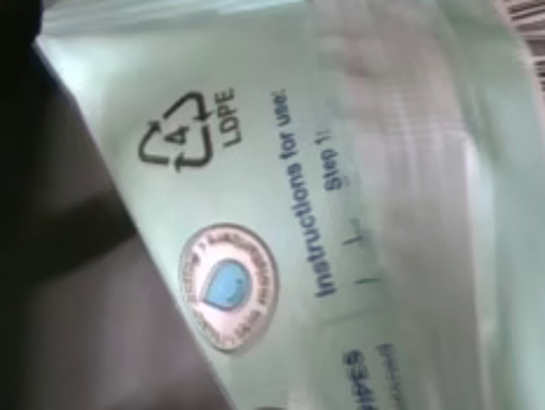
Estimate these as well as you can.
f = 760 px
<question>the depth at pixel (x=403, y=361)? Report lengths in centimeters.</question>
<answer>7.6cm.</answer>
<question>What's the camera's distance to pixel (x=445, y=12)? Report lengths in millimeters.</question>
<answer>87mm.</answer>
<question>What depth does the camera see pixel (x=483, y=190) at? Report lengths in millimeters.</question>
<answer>77mm.</answer>
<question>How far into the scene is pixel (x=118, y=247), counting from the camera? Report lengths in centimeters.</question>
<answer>12.0cm.</answer>
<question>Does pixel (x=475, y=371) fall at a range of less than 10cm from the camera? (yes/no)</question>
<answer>Yes.</answer>
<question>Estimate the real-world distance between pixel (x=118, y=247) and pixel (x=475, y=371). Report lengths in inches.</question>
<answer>2.5in.</answer>
